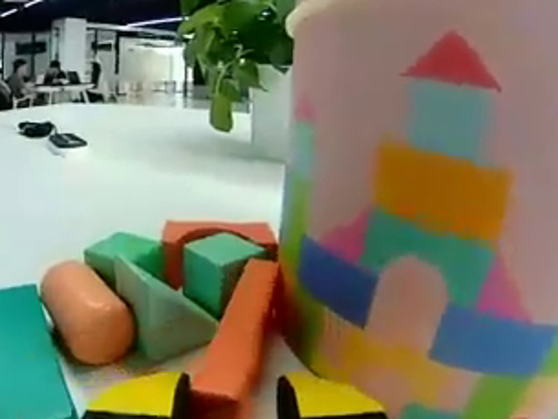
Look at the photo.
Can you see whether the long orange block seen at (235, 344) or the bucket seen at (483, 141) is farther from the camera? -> long orange block
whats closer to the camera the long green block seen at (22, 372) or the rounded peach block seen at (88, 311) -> long green block
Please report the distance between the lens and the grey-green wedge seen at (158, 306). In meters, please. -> 0.136
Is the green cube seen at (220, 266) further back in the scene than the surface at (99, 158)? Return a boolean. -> false
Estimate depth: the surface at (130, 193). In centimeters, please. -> 33.7
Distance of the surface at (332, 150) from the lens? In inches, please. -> 5.0
